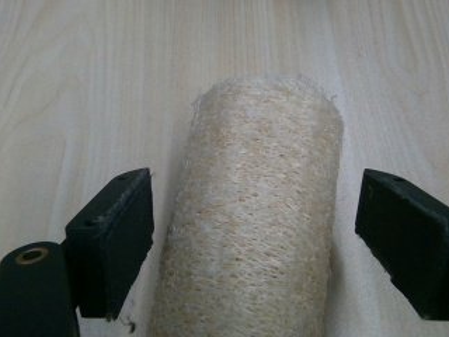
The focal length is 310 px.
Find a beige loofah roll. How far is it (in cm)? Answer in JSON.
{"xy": [242, 287], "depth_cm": 6.7}
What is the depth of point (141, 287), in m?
0.111
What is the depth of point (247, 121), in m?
0.080
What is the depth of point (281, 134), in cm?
7.9
